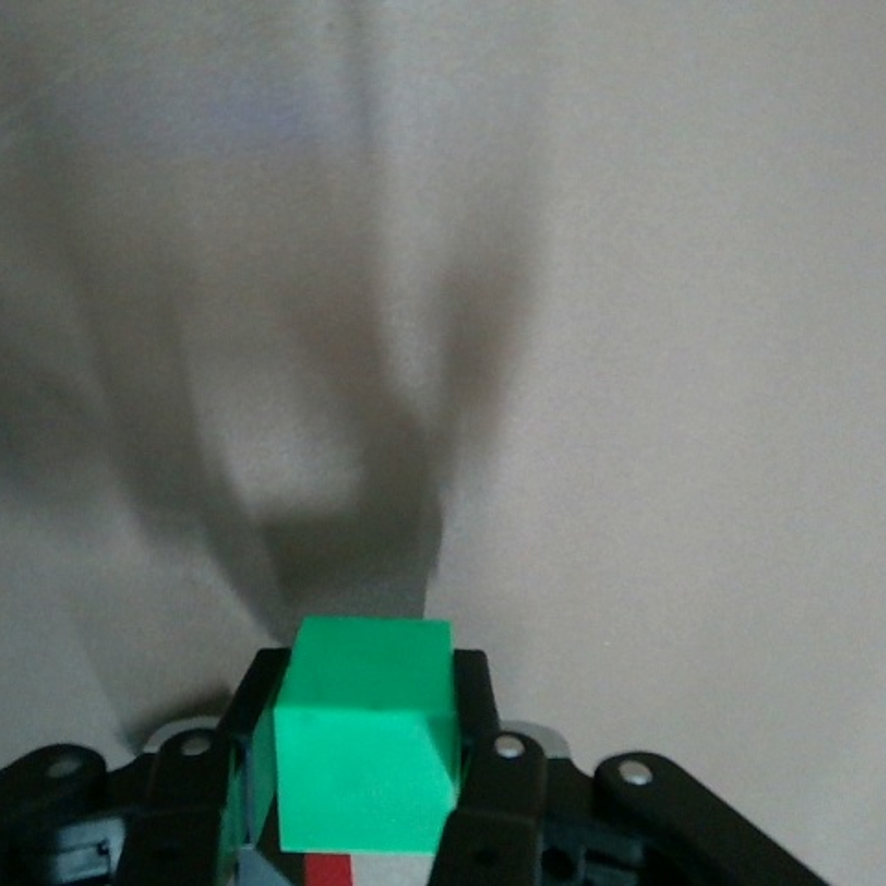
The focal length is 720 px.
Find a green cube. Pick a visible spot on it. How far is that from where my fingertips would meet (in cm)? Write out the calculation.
Where the fingertips would meet: at (370, 721), depth ≈ 16.4 cm
Green cube: at (368, 735), depth ≈ 12.5 cm
Forward = object depth − fingertip depth = 12.5 − 16.4 = -3.9 cm
Right of the fingertips ≈ 0.2 cm
Down from the fingertips ≈ -1.3 cm
Straight-line distance = √(forward² + right² + down²) = √((-3.9)² + 0.2² + (-1.3)²) = 4.1 cm
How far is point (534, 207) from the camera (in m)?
0.14
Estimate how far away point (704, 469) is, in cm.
17.5
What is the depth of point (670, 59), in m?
0.13
